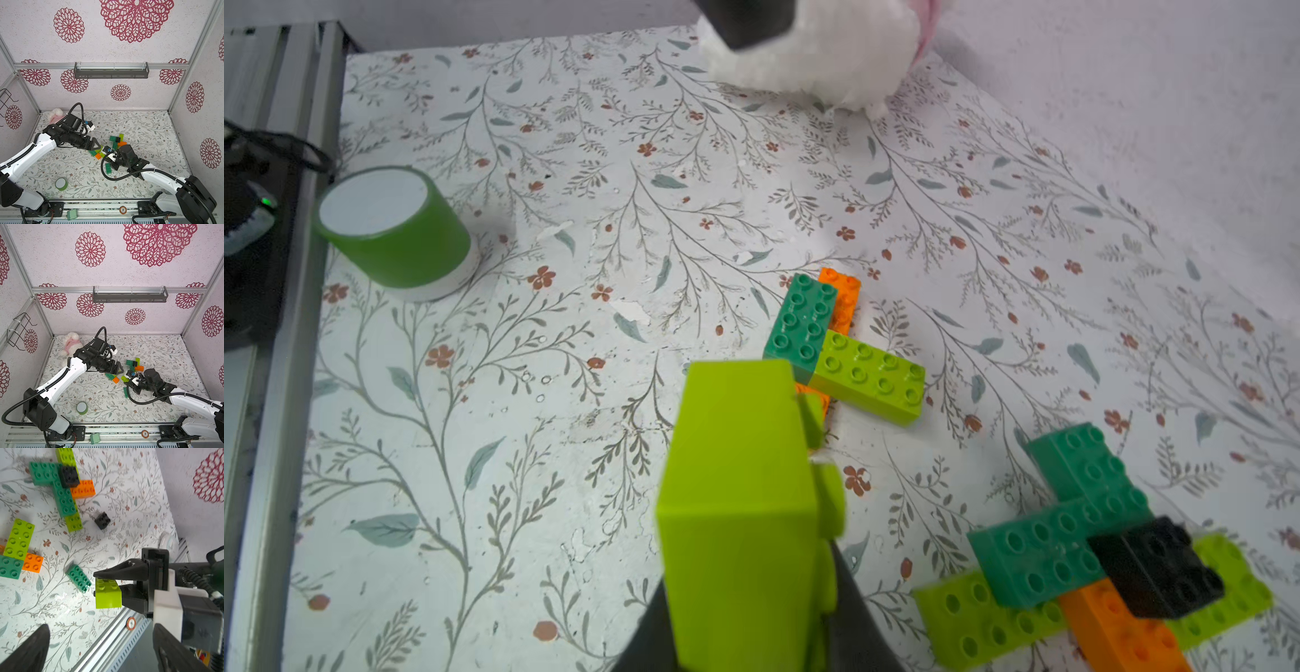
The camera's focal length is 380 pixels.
the lime-green oblong studded plastic brick at (737, 511) offset from fingertips ... 0.00 m left, 0.04 m up and 0.03 m back
